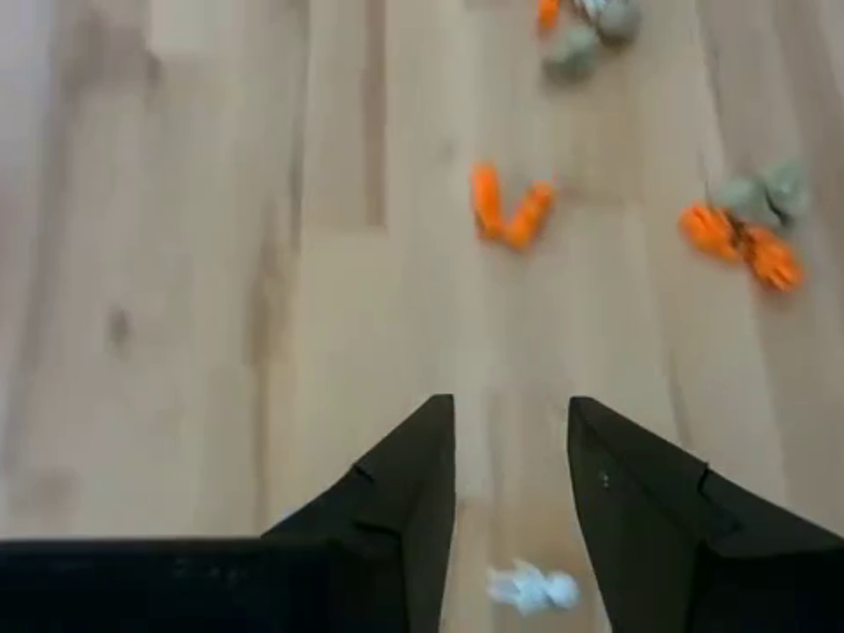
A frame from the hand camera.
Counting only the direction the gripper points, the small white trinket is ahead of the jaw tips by 8 centimeters.
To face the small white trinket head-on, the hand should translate 1 centimeter to the right and 12 centimeters down.
